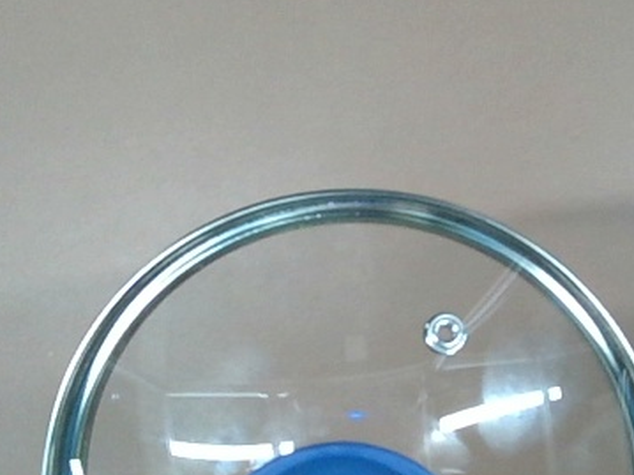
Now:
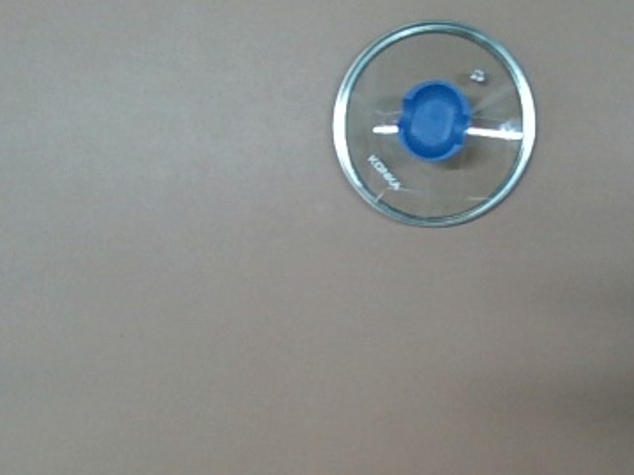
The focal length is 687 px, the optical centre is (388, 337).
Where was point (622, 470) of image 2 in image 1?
out of view
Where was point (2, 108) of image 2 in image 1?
out of view
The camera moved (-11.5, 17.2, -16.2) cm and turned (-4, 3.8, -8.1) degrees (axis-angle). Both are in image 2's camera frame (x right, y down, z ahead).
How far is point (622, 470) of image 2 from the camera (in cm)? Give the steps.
In image 1: out of view, so can't triangulate
Estimated depth ≈ 64.3 cm
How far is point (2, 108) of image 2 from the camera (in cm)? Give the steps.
In image 1: out of view, so can't triangulate
Estimated depth ≈ 60.7 cm
